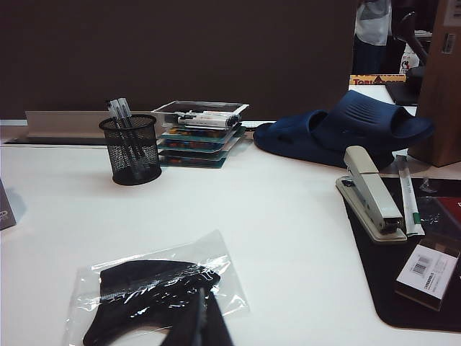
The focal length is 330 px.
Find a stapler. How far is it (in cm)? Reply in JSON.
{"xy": [362, 189], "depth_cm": 42.4}
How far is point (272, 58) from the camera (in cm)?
71.1
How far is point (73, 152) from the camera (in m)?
0.704
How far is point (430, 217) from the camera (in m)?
0.412
